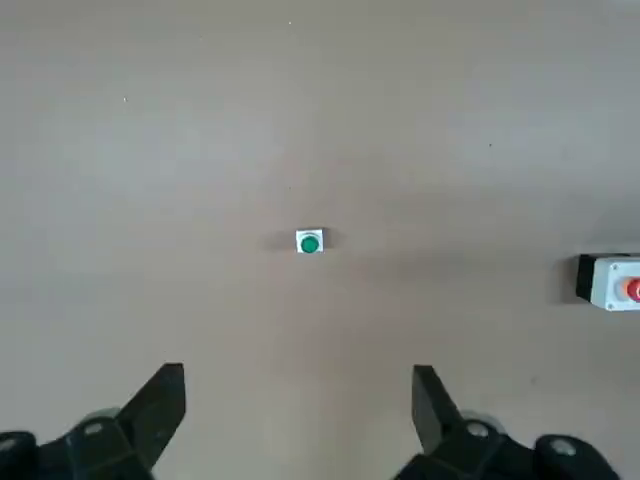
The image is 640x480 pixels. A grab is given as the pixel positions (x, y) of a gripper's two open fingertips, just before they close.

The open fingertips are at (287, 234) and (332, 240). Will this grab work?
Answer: Yes

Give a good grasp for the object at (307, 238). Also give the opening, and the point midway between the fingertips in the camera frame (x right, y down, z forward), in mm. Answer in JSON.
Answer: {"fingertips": [[308, 256], [310, 223]], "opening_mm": 46, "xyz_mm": [-17, -8, 551]}

